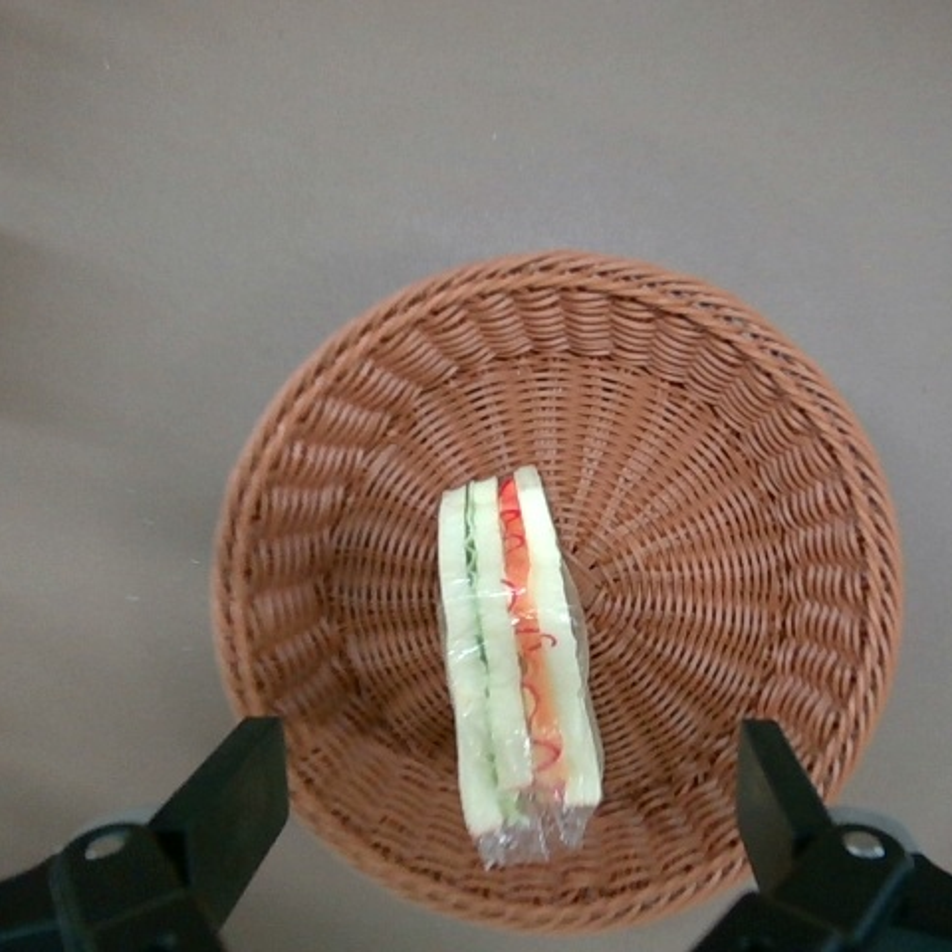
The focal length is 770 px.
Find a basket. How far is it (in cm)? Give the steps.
Position in the image: (730, 415)
Edges: (302, 816), (812, 363)
Apparent span = √((812 − 302)² + (816 − 363)²) = 682 px
True span ≈ 29.1 cm
Depth = focal length × true span / apparent span = 770 × 29.1 / 682 = 32.9 cm
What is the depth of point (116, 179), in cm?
36.4
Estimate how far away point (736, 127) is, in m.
0.368
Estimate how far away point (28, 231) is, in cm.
36.4
